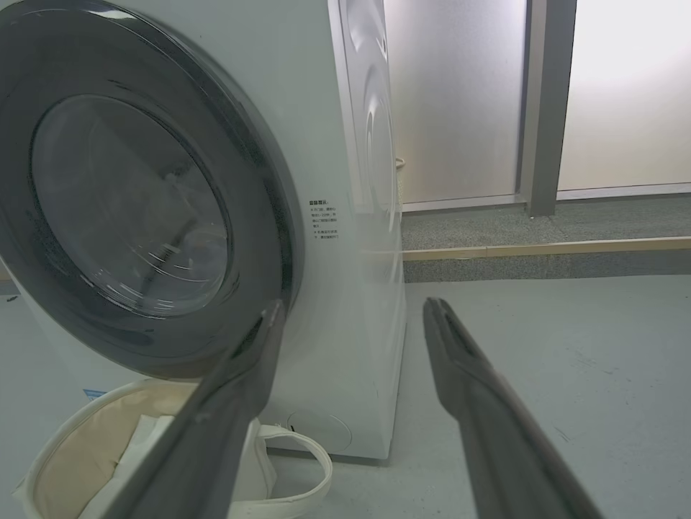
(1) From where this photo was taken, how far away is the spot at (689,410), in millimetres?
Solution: 610 mm
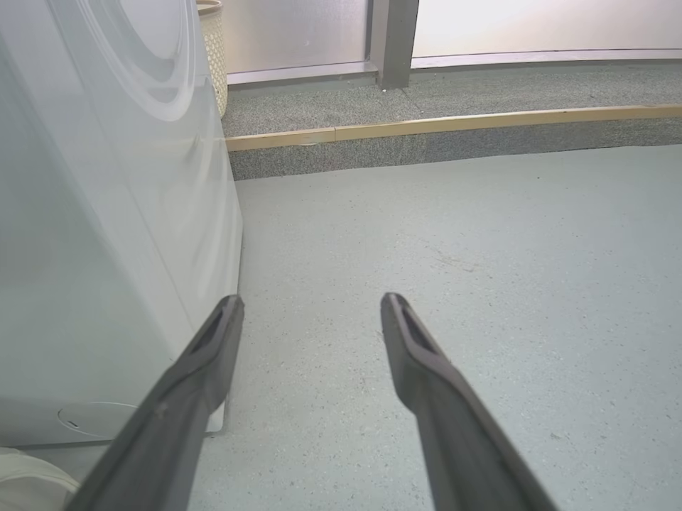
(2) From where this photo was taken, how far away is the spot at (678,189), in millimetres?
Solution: 891 mm
